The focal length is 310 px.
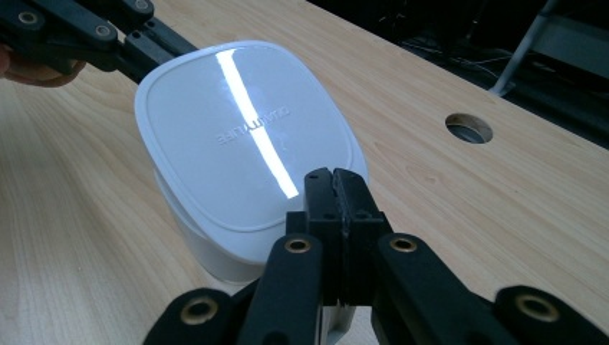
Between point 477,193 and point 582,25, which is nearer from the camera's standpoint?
point 477,193

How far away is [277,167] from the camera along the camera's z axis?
114mm

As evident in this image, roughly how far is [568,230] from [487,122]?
0.136 meters

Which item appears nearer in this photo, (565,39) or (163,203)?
(163,203)

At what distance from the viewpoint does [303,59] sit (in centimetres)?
40.6

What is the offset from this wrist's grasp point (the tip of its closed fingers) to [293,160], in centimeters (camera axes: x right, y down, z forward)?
(-1.3, -1.1, 0.6)

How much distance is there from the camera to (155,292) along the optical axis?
0.202 metres

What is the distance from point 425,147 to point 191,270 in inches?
9.36

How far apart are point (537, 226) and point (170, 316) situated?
0.965 ft

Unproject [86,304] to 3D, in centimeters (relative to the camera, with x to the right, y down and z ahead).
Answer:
(-13.6, 8.3, 19.5)

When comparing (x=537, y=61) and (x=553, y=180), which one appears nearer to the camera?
(x=553, y=180)

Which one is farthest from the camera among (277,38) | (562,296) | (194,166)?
(277,38)

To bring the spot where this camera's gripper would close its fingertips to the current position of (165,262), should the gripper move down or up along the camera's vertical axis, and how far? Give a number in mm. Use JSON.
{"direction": "down", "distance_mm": 56}

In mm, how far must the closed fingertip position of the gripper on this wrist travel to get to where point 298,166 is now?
15

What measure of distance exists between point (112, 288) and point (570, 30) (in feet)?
5.841

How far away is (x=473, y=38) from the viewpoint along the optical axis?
1.930 metres

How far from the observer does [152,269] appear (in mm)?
212

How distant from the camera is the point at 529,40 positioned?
1390mm

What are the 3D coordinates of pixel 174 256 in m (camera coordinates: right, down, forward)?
(-0.091, 0.059, 0.219)

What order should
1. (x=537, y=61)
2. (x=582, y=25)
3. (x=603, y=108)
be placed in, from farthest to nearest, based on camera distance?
(x=537, y=61)
(x=603, y=108)
(x=582, y=25)

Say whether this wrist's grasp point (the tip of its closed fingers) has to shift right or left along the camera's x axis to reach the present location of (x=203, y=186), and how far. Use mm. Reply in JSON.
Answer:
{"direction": "left", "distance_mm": 41}

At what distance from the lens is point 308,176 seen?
0.106m

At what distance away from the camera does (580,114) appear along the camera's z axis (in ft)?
4.831

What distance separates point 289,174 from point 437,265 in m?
0.064

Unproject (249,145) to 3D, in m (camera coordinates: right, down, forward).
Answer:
(-0.020, -0.009, 0.112)

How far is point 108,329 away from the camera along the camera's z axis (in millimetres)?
186

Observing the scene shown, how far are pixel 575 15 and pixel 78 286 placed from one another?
1.867 metres
